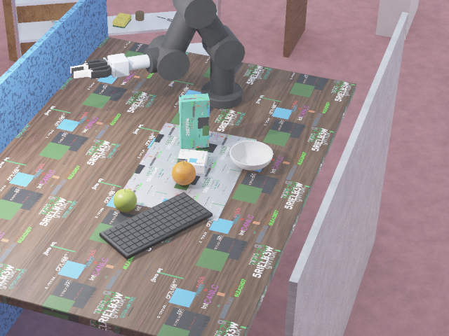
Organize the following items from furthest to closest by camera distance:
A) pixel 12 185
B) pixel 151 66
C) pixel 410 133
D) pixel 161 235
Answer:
pixel 410 133
pixel 151 66
pixel 12 185
pixel 161 235

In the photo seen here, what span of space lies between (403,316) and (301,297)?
1.316 m

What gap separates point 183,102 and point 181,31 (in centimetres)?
25.7

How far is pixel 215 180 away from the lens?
3.008 m

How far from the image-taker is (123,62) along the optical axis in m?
3.150

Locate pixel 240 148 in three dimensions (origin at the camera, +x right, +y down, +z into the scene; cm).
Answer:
(4.9, -6.0, 310.4)

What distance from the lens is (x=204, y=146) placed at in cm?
314.4

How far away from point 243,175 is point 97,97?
2.120ft

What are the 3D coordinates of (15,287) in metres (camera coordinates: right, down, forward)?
(-0.545, 0.311, 2.609)

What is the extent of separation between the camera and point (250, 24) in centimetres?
527.8

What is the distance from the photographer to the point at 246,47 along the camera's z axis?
16.632 feet

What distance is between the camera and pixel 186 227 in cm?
281.1

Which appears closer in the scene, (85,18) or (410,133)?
(85,18)

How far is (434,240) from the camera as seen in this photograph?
3872mm

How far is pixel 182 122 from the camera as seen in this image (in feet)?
10.097

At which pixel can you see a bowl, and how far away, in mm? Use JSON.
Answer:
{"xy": [251, 155], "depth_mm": 3108}

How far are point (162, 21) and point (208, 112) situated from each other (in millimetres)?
1536

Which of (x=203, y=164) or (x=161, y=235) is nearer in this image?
(x=161, y=235)
